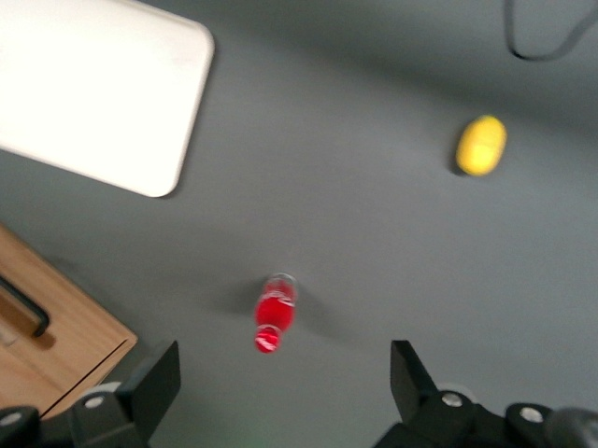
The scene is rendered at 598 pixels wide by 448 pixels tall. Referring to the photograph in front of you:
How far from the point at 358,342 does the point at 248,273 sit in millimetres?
224

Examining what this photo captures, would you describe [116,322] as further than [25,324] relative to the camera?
Yes

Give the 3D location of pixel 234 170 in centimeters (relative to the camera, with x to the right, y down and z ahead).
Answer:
(-10.8, -8.5, 57.0)

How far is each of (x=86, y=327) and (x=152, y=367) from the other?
53.2 cm

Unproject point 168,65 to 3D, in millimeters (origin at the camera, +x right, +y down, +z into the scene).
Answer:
(-204, -240, 541)

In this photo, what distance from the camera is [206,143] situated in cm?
56.2

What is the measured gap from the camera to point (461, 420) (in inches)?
3.46

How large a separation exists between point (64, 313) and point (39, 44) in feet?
1.339

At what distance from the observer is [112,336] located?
579 millimetres

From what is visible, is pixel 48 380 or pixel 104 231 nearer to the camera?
pixel 48 380

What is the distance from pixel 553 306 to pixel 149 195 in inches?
27.54

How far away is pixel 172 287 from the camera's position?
0.605 meters

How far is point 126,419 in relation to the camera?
0.093 meters

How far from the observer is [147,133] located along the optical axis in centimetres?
55.9

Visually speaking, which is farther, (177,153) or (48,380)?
(177,153)

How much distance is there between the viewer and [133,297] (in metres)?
0.609

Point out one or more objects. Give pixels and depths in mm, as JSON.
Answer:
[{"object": "cabinet", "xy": [66, 342], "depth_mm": 507}]

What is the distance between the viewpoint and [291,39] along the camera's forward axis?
1.751 feet
